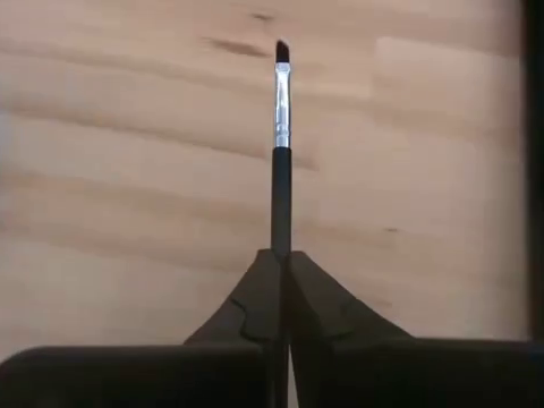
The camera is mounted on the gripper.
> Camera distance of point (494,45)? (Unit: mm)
Approximately 187 mm.
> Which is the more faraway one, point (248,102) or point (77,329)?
Point (248,102).
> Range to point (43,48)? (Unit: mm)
Approximately 158 mm.
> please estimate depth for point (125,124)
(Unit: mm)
Approximately 155 mm.
